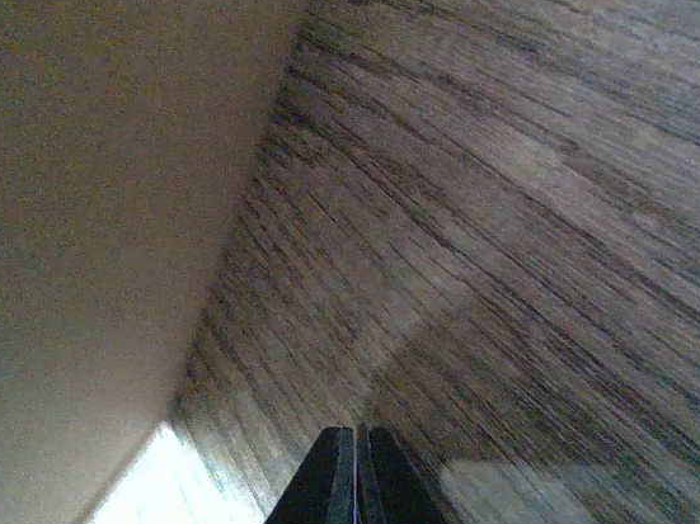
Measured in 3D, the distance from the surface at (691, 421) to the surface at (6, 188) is 11cm.
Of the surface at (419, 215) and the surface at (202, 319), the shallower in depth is the surface at (419, 215).
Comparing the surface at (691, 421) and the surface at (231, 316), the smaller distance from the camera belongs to the surface at (691, 421).
